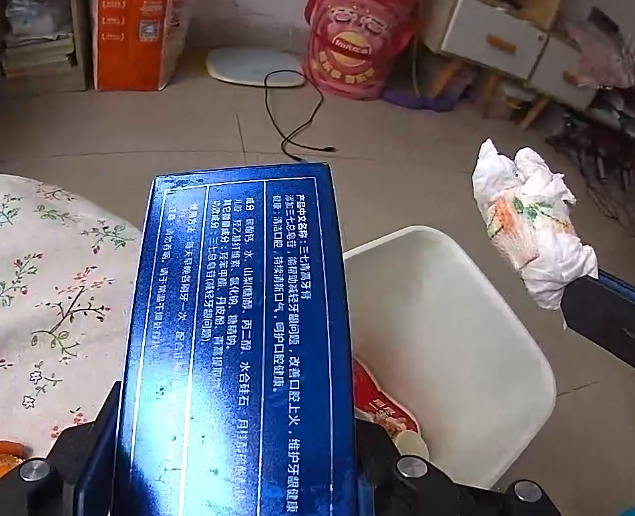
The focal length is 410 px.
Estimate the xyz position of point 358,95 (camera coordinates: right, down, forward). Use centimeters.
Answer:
(13.0, -45.1, 108.7)

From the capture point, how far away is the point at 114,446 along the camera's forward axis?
79 millimetres

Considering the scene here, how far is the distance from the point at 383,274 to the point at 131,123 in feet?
2.28

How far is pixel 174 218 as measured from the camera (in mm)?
109

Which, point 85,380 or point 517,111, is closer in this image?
point 85,380

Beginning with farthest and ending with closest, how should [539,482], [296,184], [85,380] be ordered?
[539,482]
[85,380]
[296,184]

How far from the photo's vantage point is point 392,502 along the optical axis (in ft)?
0.23

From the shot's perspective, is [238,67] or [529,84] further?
[529,84]

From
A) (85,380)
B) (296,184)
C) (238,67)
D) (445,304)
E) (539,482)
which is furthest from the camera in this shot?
(238,67)

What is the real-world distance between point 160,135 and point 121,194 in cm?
19.3

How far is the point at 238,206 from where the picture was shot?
11.0cm

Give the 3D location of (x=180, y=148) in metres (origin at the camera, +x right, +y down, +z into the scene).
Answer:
(-0.272, -0.229, 0.790)

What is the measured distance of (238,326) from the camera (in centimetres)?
9.3

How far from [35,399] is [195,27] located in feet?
3.84

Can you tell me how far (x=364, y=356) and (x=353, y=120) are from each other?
67.8 cm

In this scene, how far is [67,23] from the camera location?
0.73 m

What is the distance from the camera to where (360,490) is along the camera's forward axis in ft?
0.25

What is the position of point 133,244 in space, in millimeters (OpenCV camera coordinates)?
(-144, -12, 303)

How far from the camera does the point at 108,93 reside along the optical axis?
34.14 inches

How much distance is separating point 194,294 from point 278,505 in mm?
54

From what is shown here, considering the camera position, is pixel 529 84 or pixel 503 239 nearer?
pixel 503 239

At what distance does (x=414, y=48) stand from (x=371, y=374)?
3.242 feet

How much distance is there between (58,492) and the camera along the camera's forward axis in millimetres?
58
